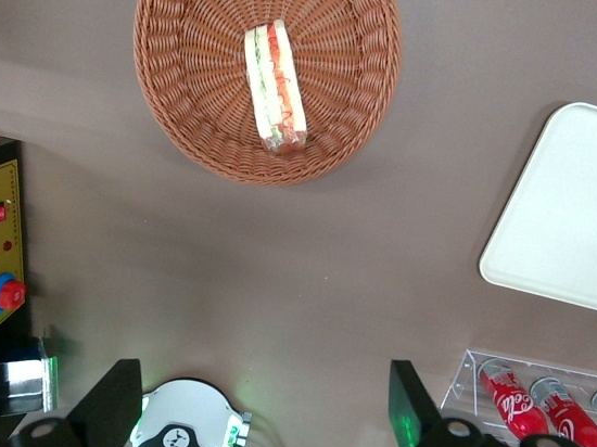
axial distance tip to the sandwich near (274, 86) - 305 millimetres
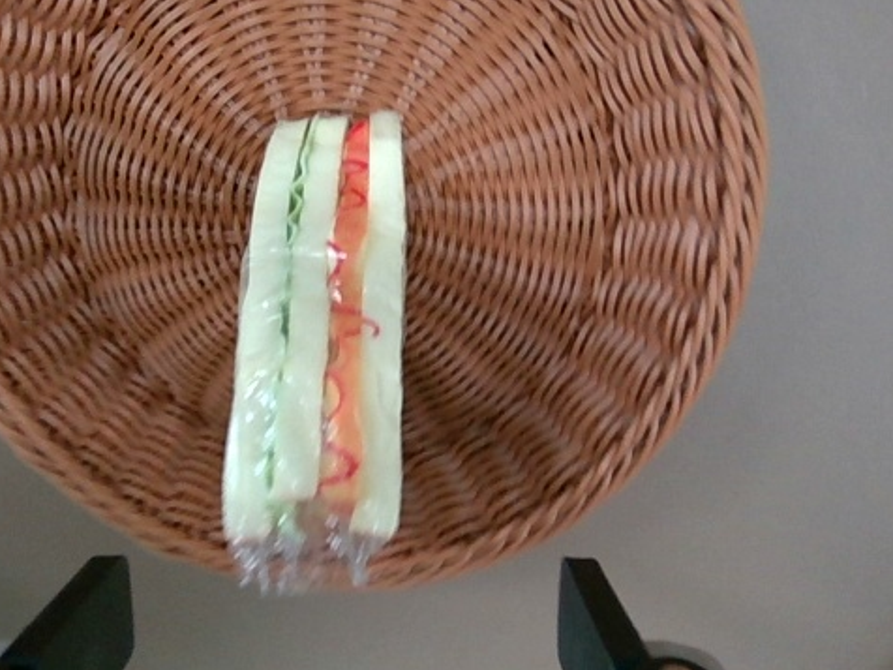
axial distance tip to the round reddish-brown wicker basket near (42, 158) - 136 millimetres
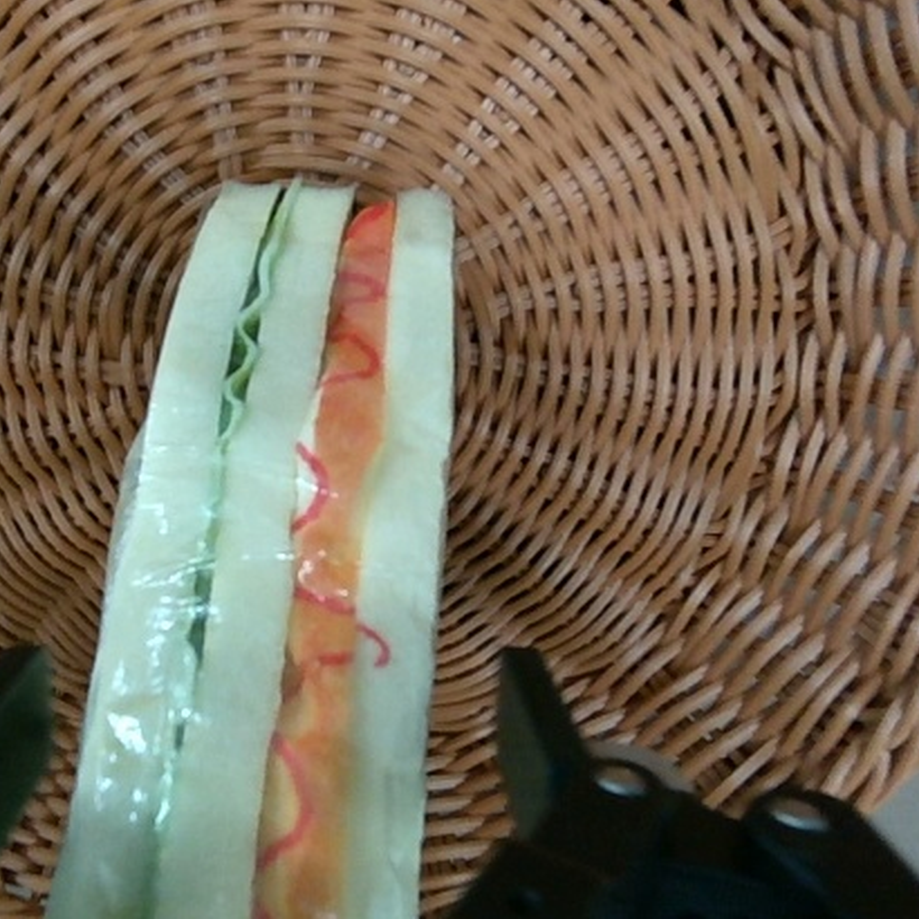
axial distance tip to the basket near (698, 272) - 33 millimetres
